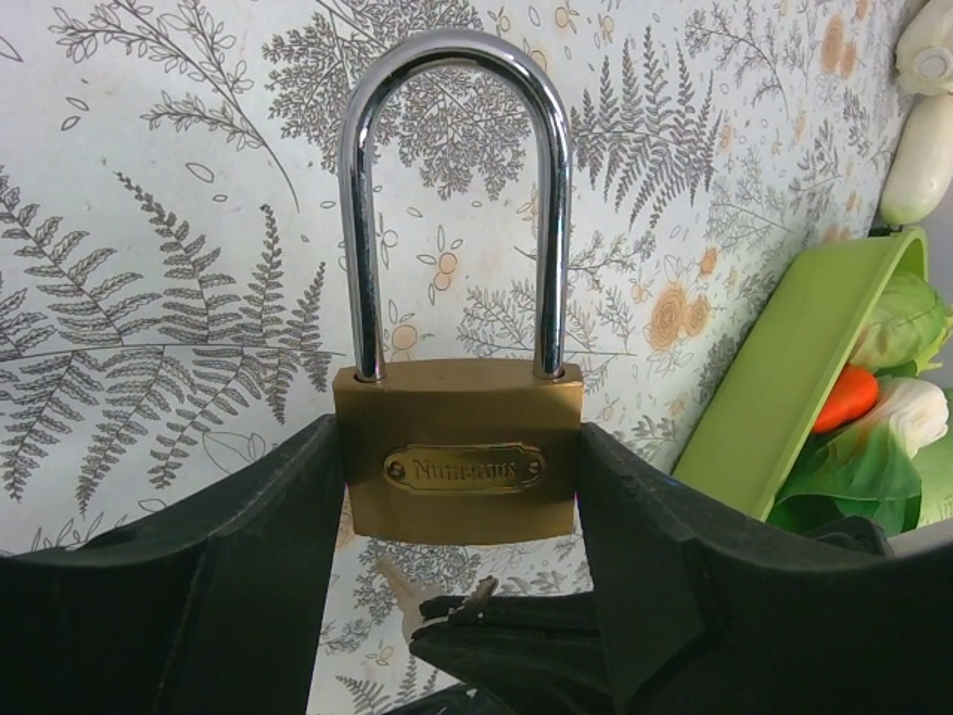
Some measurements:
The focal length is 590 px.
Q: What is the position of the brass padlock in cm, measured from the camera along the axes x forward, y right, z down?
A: (13.5, -0.1, 1.9)
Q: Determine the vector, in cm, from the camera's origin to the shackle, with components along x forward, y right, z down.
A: (10.4, -0.5, -5.6)
